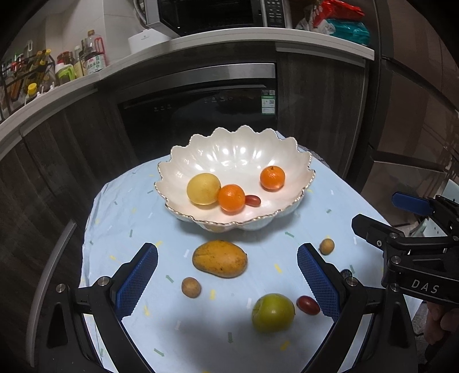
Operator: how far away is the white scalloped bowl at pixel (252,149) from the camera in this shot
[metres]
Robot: 0.399
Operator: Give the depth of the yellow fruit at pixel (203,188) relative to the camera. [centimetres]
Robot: 28.2
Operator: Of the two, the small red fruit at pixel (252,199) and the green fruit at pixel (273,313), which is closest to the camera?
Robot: green fruit
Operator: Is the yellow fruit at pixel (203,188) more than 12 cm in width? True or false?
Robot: False.
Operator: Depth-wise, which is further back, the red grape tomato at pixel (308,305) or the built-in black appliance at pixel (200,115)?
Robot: built-in black appliance
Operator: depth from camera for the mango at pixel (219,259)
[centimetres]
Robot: 21.2
